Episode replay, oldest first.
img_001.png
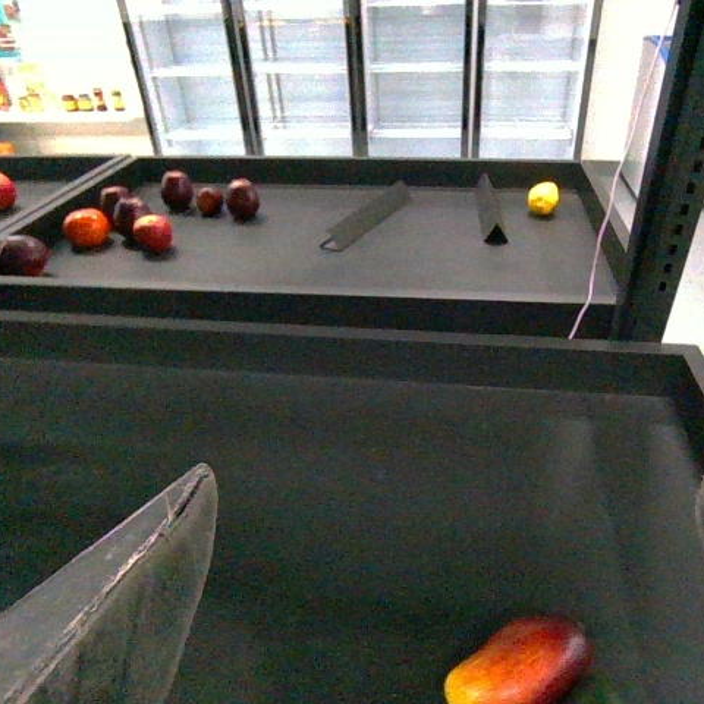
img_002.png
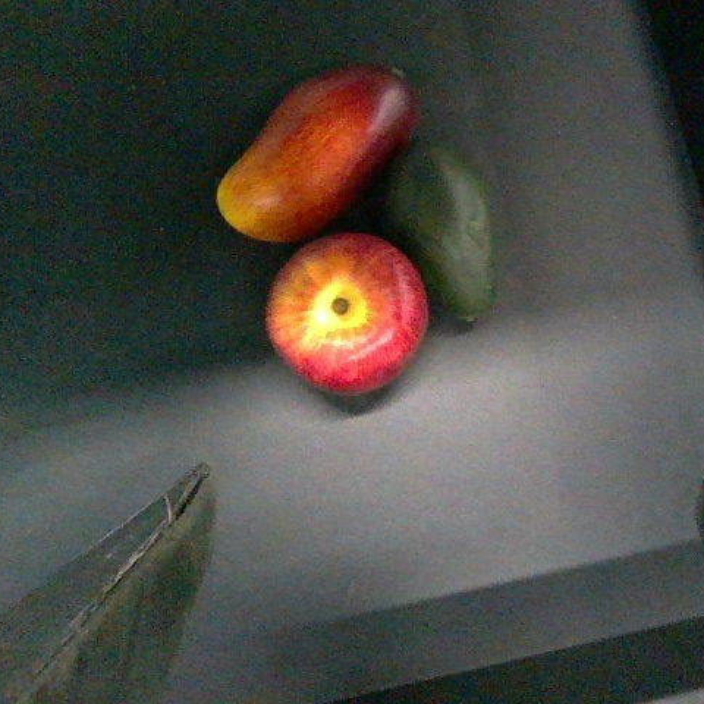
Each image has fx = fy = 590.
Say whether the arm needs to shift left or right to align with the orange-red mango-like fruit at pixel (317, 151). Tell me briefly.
Left, I think.

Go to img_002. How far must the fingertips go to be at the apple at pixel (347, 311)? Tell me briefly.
Roughly 0.163 m.

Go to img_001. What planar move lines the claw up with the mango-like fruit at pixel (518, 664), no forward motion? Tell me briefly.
You'd go 0.075 m to the right and 0.350 m down.

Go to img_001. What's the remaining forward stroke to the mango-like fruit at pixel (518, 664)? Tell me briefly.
The mango-like fruit at pixel (518, 664) is 0.188 m ahead.

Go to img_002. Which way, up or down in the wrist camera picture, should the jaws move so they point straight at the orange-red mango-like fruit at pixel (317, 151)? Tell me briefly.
Shift up.

